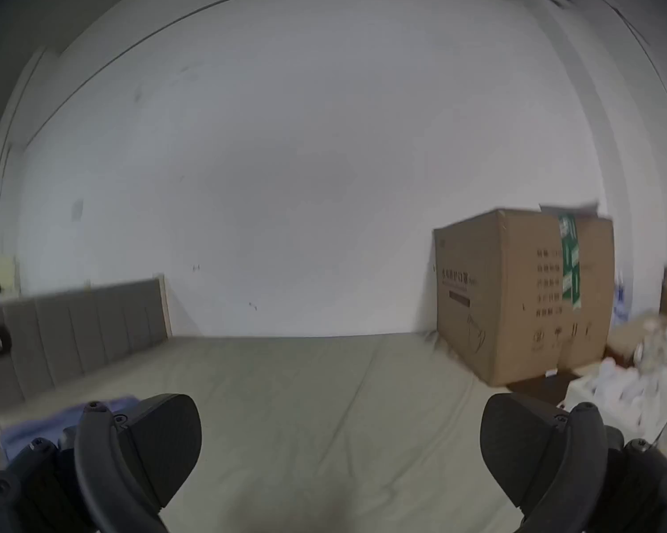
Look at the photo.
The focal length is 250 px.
Q: Between point 248,394 and point 292,105, which is at greater depth?
A: When point 248,394 and point 292,105 are compared by camera distance, the farther is point 292,105.
Q: For point 225,417 and point 419,142, which is farther from the camera?
A: Of point 225,417 and point 419,142, the one with the larger depth is point 419,142.
Q: Length of the straight line joining point 298,340 and point 292,105?
A: distance from point 298,340 to point 292,105 is roughly 122.2 centimeters
